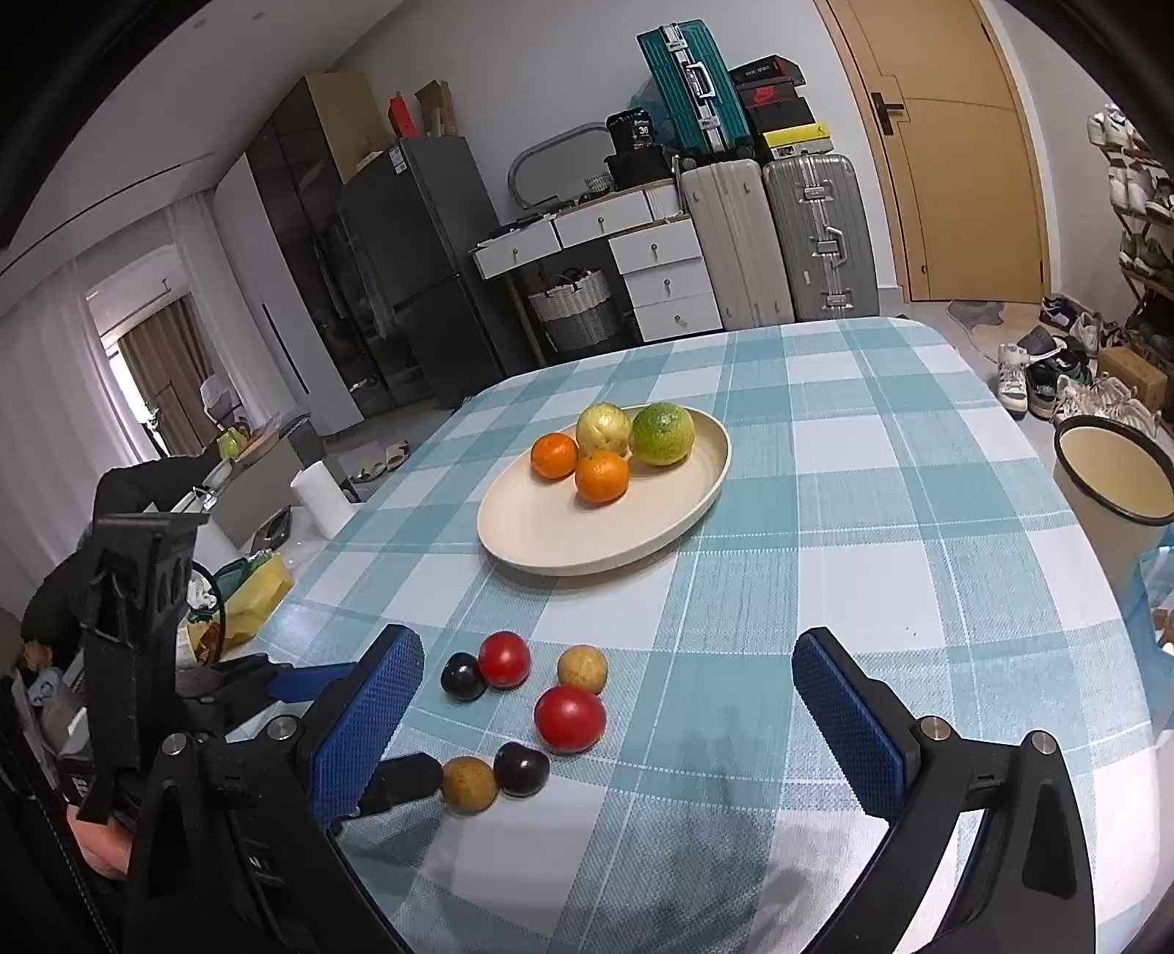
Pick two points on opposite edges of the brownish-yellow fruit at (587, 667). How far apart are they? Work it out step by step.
Actual size ≈ 2.5 cm
Edges: (559, 659), (607, 674)
Size in pixels = √((607 − 559)² + (674 − 659)²) = 50 px
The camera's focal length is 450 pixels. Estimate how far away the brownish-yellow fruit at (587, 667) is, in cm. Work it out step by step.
Distance = focal length × actual size ÷ size in pixels = 450 × 2.5 ÷ 50 = 22.5 cm
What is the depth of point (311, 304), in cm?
233.2
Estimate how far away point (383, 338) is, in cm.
239.5
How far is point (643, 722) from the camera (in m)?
0.200
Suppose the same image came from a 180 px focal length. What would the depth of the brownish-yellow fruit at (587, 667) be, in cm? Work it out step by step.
Distance = focal length × actual size ÷ size in pixels = 180 × 2.5 ÷ 50 = 9.0 cm
